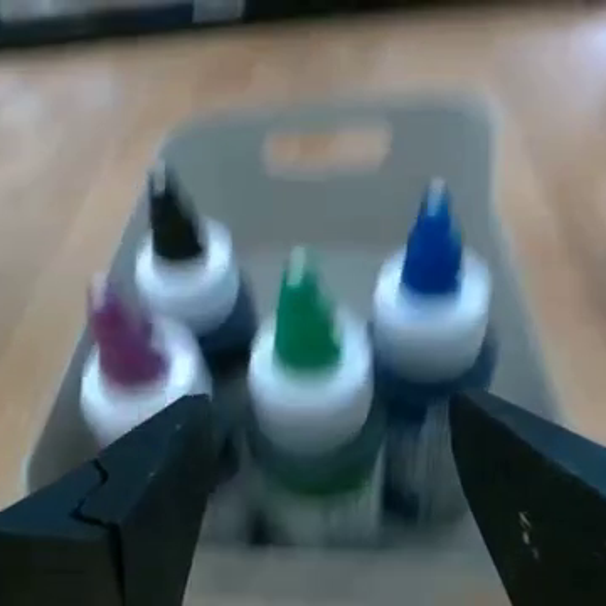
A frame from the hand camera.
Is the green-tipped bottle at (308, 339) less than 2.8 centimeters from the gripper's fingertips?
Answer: yes
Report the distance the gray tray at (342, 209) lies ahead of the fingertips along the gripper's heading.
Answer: 18.1 centimeters
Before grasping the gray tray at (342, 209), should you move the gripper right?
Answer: yes
